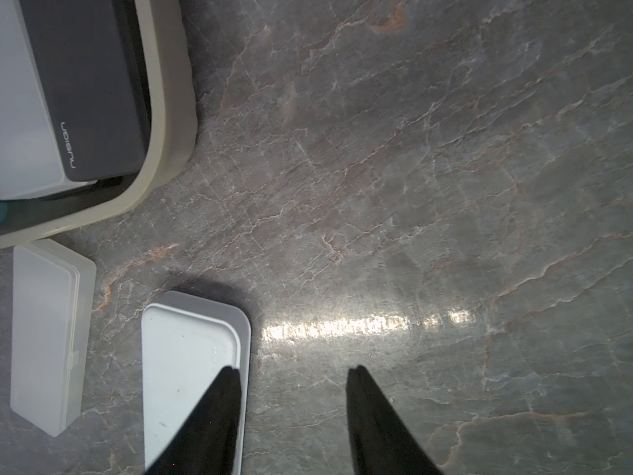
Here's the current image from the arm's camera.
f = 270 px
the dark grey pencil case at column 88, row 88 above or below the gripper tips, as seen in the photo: Above
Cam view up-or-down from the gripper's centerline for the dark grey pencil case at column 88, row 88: Up
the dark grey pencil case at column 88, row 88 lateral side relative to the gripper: Left
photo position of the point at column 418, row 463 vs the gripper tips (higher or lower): Lower
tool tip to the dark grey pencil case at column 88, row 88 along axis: 5 inches
